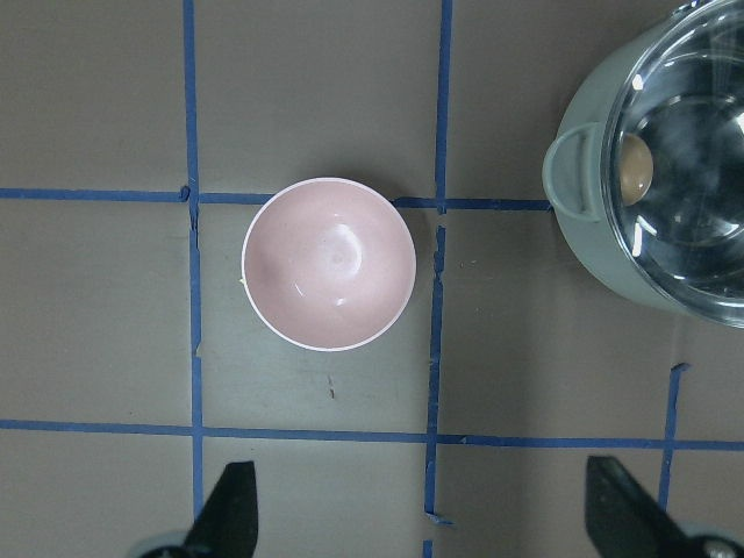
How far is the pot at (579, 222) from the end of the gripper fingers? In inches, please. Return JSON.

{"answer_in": 13.0}

